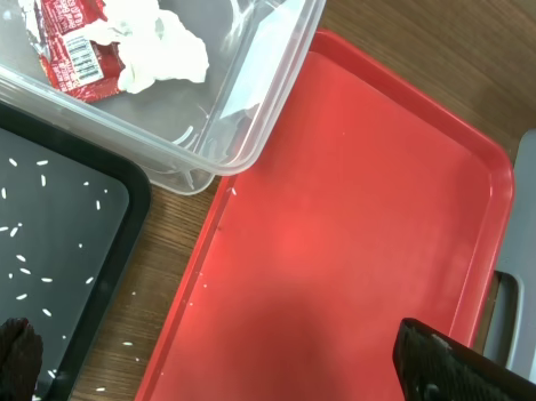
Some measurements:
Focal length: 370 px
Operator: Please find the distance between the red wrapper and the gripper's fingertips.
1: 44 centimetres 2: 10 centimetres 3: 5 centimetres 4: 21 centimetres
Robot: 4
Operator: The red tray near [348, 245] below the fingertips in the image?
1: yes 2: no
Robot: 2
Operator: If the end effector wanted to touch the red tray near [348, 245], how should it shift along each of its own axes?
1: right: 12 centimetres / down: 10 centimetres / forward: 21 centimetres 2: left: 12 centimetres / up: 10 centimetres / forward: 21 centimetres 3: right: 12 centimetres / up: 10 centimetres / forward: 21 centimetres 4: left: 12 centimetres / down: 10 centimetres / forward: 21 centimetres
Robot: 1
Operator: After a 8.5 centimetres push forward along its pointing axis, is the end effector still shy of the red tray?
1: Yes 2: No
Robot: 1
